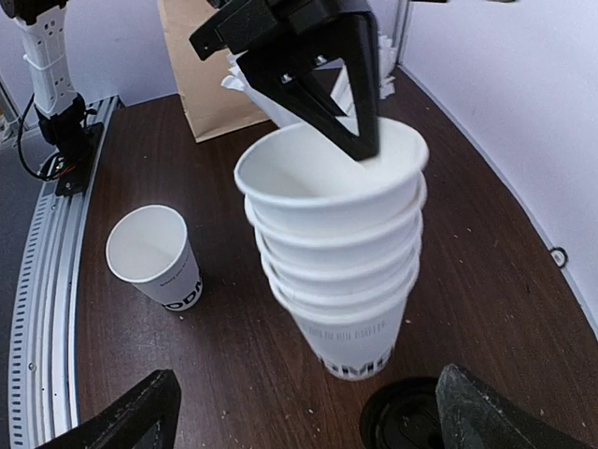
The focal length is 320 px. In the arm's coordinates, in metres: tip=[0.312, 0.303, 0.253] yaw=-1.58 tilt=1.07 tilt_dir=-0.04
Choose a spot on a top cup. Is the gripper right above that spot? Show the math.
Top cup: pixel (306, 189)
Going straight down, the gripper lands at: (298, 420)
Offset right in the image ≈ 0.001 m
Offset up in the image ≈ 0.113 m
Image right, in the arm's axes = (cos(yaw), sin(yaw)) = (cos(-1.58), sin(-1.58)) = (-0.009, -1.000)
Image up, in the arm's axes = (-sin(yaw), cos(yaw)) = (1.000, -0.009)
Move = offset right · image right + offset up · image up = 0.001 · (-0.009, -1.000) + 0.113 · (1.000, -0.009) = (0.113, -0.002) m
New position = tip + move = (0.312, 0.303) + (0.113, -0.002) = (0.425, 0.301) m
Length of the move = √(0.113² + (-0.002)²) = 0.113 m
Lined up (within 0.02 m)? 0.113 ≥ 0.02, so no
